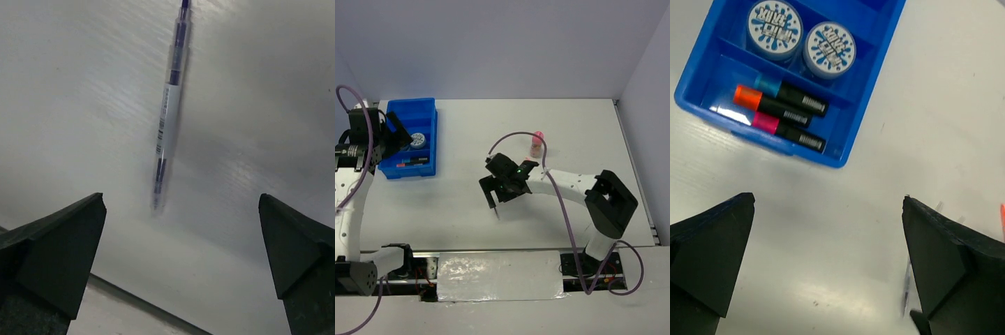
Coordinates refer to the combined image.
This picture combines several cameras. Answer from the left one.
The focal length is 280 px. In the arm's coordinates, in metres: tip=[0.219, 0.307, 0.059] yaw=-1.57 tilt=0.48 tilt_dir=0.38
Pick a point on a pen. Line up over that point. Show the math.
Pen: at (168, 111)
Spot straight below the gripper: (195, 167)
Error right in the picture ≈ -0.017 m
Error up in the picture ≈ 0.038 m
Picture right, in the arm's axes = (cos(yaw), sin(yaw)) = (cos(-1.57), sin(-1.57)) = (0.001, -1.000)
Picture up, in the arm's axes = (-sin(yaw), cos(yaw)) = (1.000, 0.001)
Move = error right * picture right + error up * picture up = -0.017 * (0.001, -1.000) + 0.038 * (1.000, 0.001) = (0.038, 0.017) m
Target = tip + move = (0.219, 0.307) + (0.038, 0.017) = (0.257, 0.324) m
Length of the move = sqrt(0.038^2 + 0.017^2) = 0.042 m
Lined up before the move (within 0.02 m)? 0.042 >= 0.02, so no
